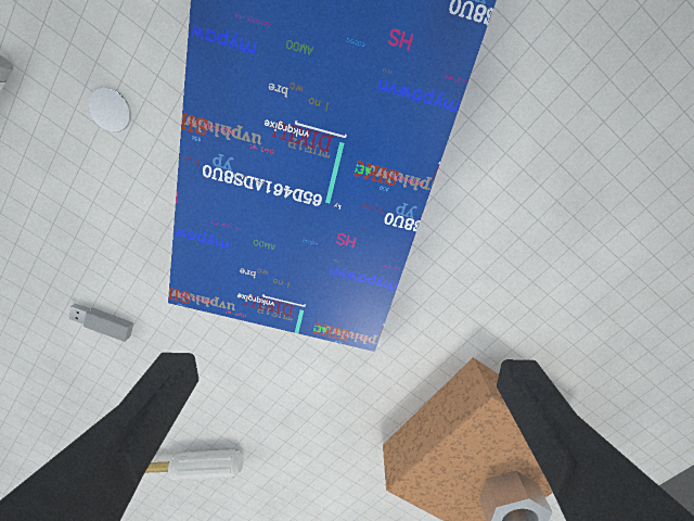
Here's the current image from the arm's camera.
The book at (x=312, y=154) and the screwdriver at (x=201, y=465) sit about 0.27 m from each other.
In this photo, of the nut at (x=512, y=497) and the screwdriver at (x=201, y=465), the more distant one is the screwdriver.
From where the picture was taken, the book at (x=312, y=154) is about 0.20 m away.
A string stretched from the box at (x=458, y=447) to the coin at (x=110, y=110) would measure 0.31 m.
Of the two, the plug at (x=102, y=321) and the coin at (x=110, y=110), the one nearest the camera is the coin.
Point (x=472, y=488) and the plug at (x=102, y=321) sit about 0.30 m from each other.
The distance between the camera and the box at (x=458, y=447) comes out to 0.24 m.
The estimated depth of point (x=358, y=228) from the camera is 0.21 m.
